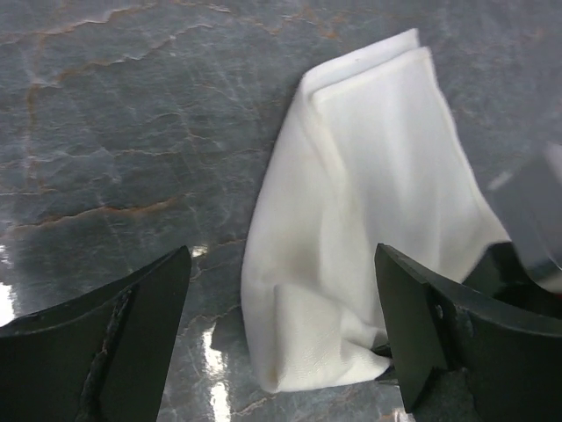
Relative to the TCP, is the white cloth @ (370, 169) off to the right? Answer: yep
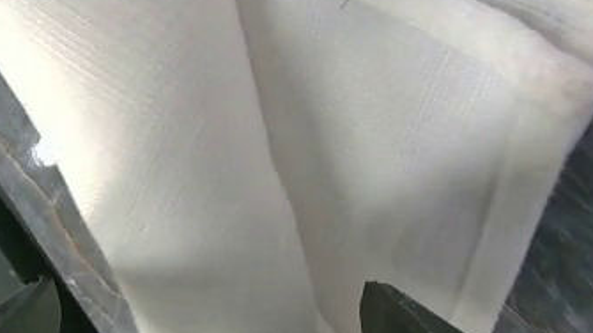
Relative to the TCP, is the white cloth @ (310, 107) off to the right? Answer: yep
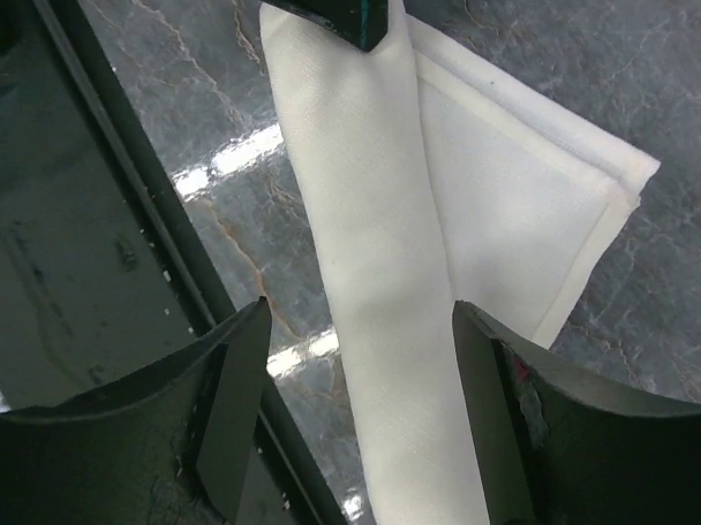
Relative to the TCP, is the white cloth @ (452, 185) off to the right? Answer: yep
